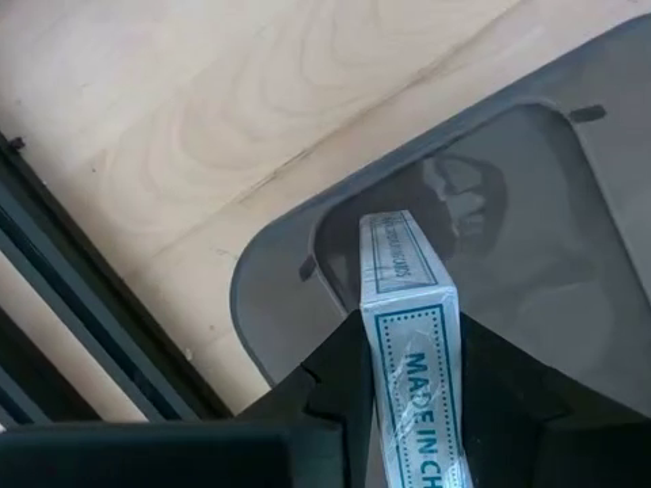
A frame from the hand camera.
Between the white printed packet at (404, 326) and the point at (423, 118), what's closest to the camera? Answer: white printed packet at (404, 326)
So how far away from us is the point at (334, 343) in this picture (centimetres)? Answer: 8.5
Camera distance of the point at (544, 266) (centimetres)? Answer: 18.2
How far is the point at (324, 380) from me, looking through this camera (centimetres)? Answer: 7.0
